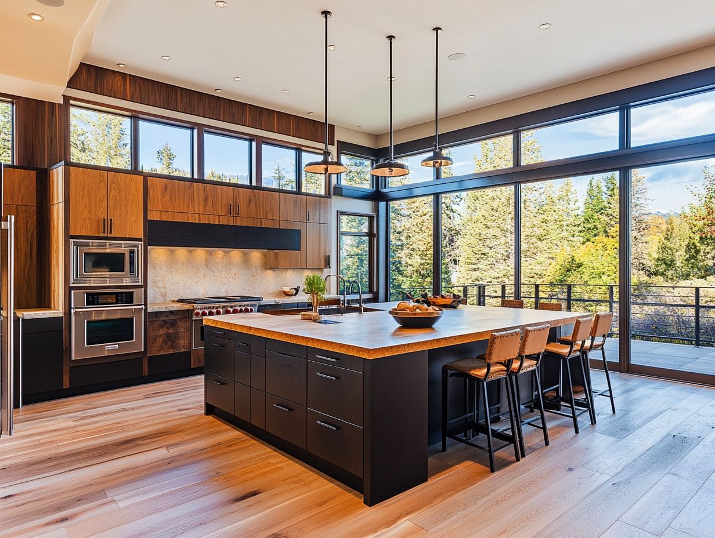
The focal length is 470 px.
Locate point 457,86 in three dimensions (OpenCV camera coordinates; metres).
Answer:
(1.31, -2.40, 6.20)

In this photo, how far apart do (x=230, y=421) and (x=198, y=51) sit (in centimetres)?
388

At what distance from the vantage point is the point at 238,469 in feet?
10.0

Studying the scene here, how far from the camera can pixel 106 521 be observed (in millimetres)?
2434

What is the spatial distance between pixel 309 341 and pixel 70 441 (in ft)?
7.07

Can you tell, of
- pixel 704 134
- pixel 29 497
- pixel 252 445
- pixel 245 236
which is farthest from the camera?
pixel 245 236

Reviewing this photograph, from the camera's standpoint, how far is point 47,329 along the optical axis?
186 inches

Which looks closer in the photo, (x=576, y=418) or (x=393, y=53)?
(x=576, y=418)

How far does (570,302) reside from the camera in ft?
20.2

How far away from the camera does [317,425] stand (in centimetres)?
296

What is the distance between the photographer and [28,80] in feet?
15.8

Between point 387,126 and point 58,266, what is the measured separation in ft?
17.8

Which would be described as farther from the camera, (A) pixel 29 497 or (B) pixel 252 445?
(B) pixel 252 445

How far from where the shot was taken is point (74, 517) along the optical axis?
248cm

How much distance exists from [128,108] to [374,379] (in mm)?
4952

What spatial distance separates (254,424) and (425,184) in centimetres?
532

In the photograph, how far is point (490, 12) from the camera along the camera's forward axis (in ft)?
14.2

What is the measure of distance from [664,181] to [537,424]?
343 centimetres

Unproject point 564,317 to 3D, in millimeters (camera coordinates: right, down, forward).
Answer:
(1820, 425, 4141)

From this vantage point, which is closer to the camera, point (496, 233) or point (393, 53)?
point (393, 53)

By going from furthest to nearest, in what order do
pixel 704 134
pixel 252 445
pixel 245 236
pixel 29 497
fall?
pixel 245 236, pixel 704 134, pixel 252 445, pixel 29 497

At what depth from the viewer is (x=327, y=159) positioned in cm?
457

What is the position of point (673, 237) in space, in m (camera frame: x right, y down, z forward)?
(3.60, -0.36, 5.38)
